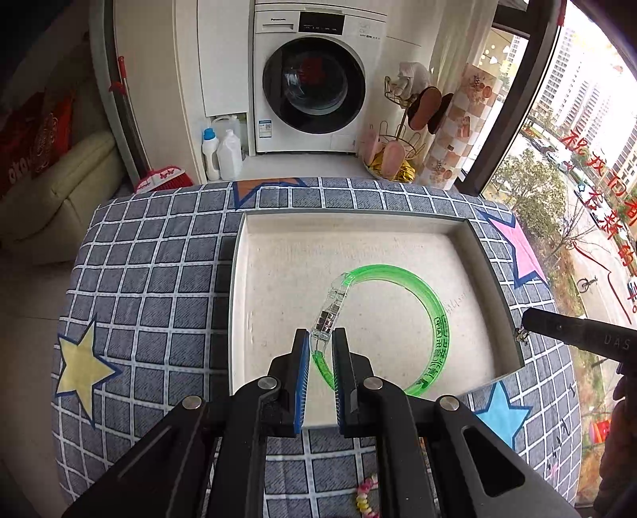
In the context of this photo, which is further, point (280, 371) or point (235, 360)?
point (235, 360)

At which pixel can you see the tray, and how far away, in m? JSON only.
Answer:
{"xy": [238, 279], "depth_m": 0.227}

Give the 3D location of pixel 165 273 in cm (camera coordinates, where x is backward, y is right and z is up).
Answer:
(-24.0, -17.7, -0.2)

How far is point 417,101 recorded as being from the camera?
32.64 inches

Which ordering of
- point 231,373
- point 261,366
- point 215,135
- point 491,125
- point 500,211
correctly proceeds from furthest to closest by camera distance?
point 215,135 > point 491,125 > point 500,211 > point 261,366 > point 231,373

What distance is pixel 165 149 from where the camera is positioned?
2.599 feet

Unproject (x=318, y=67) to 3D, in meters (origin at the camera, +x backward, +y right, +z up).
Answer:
(-0.767, -0.010, 0.863)

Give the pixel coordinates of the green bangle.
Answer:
(433, 323)

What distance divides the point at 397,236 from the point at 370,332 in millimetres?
134

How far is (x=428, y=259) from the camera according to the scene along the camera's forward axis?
28.3cm

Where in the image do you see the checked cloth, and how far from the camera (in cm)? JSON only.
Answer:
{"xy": [159, 287], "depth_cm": 23.0}

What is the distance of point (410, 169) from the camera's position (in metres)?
1.25

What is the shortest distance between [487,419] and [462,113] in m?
0.97

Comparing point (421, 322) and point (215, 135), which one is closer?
point (421, 322)

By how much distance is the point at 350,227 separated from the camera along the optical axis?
287mm

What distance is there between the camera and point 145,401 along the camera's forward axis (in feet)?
0.54

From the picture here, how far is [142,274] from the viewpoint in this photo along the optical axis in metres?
0.23

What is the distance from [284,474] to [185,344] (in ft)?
0.49

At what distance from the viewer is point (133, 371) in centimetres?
17.8

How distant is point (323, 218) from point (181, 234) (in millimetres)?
178
